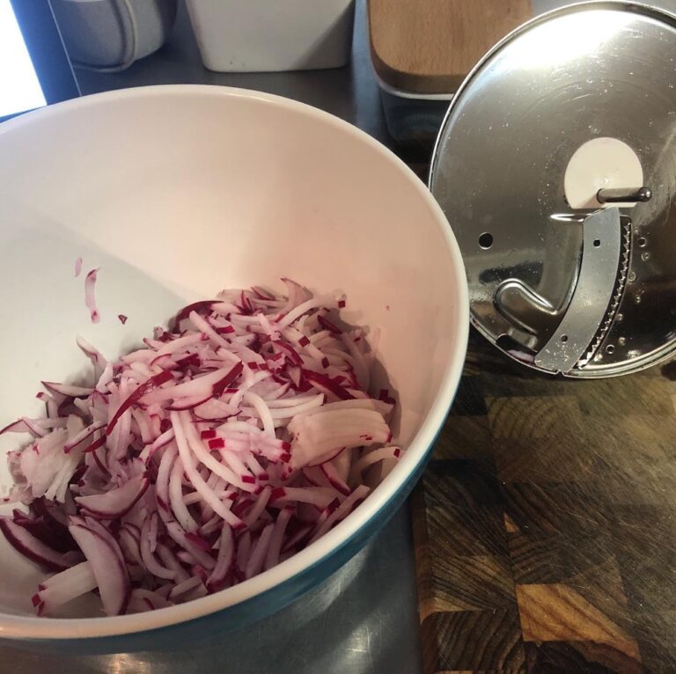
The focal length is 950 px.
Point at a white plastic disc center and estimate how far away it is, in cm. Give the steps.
Location: (600, 172)
Edge pixels: (565, 191), (635, 152)
Span in pixels = √((635 − 565)² + (191 − 152)²) = 80 px
Actual span ≈ 3.9 cm
Distance from the camera = focal length × actual span / span in pixels = 950 × 3.9 / 80 = 46.3 cm
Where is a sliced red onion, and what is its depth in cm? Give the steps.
Location: (105, 567)
Edge pixels: (85, 525), (124, 611)
Span in pixels = √((124 − 85)² + (611 − 525)²) = 94 px
Actual span ≈ 4.0 cm
Distance from the camera = focal length × actual span / span in pixels = 950 × 4.0 / 94 = 40.4 cm
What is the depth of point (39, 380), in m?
0.464
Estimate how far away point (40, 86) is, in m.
0.479
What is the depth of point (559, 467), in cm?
47.6
